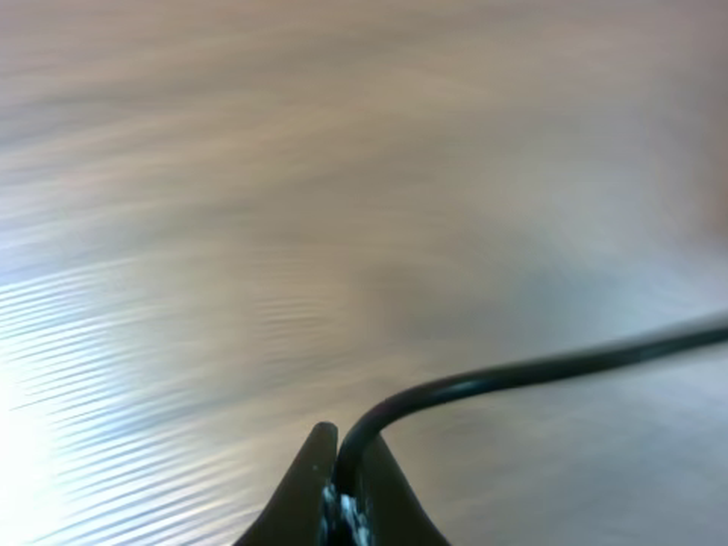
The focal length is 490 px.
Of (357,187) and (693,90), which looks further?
(693,90)

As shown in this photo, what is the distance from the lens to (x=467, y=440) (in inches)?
5.94

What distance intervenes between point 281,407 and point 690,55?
0.680 feet

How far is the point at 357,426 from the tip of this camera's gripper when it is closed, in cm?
5.2

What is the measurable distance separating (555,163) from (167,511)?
16.7 centimetres

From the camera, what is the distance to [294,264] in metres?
0.152

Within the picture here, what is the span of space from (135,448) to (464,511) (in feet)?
0.317

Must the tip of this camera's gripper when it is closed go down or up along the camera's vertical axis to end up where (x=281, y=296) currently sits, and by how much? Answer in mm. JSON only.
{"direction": "up", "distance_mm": 27}

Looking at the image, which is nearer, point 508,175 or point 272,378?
point 272,378

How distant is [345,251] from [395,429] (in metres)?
0.057

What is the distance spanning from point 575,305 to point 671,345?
0.037 meters

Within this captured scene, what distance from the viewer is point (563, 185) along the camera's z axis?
0.176 metres

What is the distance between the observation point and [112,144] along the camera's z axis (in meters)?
0.150

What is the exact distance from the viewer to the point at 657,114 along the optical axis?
190 mm

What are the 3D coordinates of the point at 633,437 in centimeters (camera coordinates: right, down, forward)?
(8.7, 5.3, 16.1)

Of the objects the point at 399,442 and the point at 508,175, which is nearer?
the point at 399,442

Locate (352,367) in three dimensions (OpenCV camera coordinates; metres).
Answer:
(-0.004, 0.029, 0.149)

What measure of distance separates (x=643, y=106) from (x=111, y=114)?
19.0 cm

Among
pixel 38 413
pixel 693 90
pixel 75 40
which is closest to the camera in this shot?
pixel 38 413

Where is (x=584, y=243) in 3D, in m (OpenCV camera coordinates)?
(0.076, -0.010, 0.172)

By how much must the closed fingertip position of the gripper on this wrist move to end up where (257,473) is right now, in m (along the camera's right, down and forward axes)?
(-0.027, 0.023, 0.043)

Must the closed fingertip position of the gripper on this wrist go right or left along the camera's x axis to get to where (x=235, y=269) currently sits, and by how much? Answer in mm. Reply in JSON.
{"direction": "left", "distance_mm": 35}

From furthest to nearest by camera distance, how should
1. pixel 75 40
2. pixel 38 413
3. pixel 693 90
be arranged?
pixel 693 90 > pixel 75 40 > pixel 38 413

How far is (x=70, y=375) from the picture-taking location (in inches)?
5.29

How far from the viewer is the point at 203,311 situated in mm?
144

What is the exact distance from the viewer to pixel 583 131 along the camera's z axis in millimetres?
182

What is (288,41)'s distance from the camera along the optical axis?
16.8 cm
